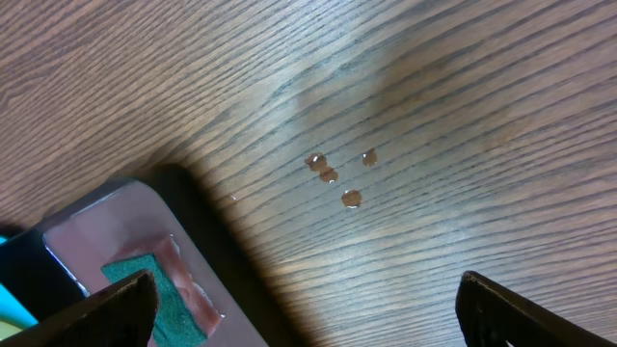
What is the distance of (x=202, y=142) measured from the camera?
216 mm

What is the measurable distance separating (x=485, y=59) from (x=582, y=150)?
0.253ft

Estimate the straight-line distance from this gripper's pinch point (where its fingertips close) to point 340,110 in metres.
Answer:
0.122

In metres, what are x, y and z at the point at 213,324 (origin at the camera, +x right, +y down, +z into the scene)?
(-0.078, 0.129, 0.263)

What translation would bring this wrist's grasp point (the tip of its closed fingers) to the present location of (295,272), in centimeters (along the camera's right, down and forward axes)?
(-0.8, 4.3, 15.0)

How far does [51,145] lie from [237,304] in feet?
0.623

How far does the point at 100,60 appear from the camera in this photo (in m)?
0.206

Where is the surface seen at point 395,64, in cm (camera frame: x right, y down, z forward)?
(5.0, -6.1, 17.5)

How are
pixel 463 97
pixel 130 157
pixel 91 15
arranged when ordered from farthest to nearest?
pixel 130 157 → pixel 91 15 → pixel 463 97

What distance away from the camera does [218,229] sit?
0.232 meters

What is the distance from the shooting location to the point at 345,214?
0.217 meters

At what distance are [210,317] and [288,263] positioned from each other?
8.7 centimetres

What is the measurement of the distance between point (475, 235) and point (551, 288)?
0.217 feet

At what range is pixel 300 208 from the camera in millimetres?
222

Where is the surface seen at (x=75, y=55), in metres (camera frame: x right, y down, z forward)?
(-0.155, -0.079, 0.208)

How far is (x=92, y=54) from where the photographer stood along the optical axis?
206 millimetres

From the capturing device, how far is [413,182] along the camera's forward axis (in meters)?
0.199

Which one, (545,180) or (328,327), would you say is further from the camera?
(328,327)

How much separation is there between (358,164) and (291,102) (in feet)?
0.188

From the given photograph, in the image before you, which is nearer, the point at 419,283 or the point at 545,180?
the point at 545,180

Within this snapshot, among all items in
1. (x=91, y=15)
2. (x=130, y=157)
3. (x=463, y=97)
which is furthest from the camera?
(x=130, y=157)

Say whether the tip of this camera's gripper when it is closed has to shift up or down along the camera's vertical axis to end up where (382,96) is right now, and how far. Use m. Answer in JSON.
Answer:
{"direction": "up", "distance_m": 0.079}

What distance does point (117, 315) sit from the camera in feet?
0.248

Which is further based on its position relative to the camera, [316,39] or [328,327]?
[328,327]

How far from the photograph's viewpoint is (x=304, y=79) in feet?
0.614

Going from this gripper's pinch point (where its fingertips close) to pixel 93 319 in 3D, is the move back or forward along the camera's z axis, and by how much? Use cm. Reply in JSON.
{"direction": "back", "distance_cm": 2.7}

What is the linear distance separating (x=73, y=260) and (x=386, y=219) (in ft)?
0.910
